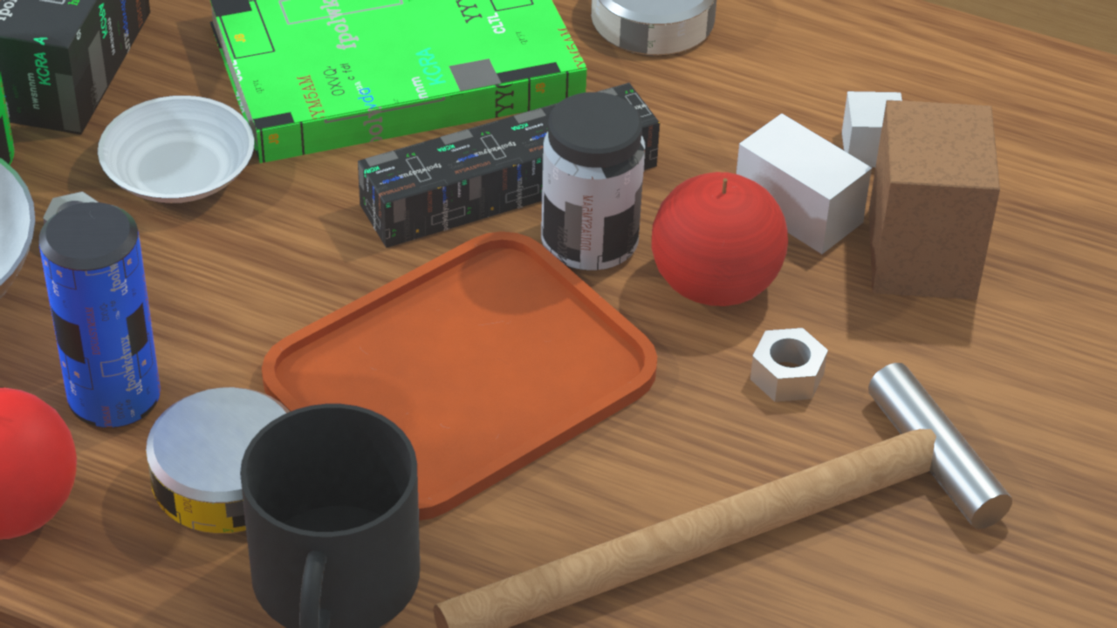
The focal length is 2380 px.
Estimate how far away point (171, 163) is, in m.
1.516
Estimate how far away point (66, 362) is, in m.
1.329
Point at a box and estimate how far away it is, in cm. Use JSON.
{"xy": [933, 199], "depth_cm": 139.5}
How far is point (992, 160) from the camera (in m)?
1.403
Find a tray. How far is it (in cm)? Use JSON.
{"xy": [471, 362], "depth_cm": 140.0}
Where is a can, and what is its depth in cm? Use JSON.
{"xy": [100, 313], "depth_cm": 129.1}
